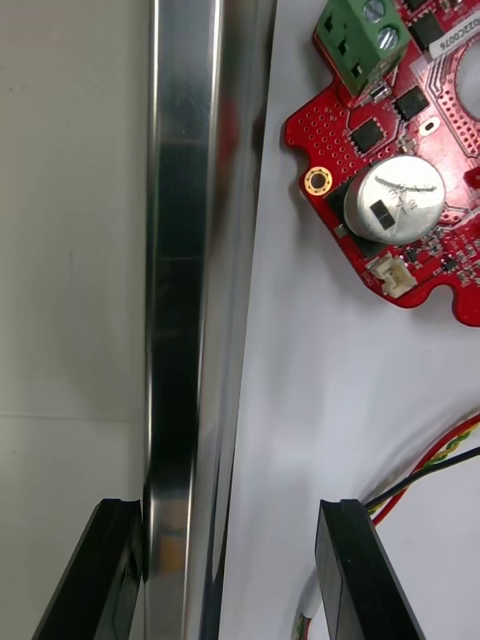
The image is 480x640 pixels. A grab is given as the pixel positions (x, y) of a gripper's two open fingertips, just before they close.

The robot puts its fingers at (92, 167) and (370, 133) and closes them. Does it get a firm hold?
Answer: No

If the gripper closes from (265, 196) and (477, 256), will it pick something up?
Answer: Yes

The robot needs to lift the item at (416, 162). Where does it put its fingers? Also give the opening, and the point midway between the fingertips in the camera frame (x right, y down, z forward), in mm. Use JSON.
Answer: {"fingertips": [[362, 114], [396, 295]], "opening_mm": 38, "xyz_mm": [31, -24, 83]}

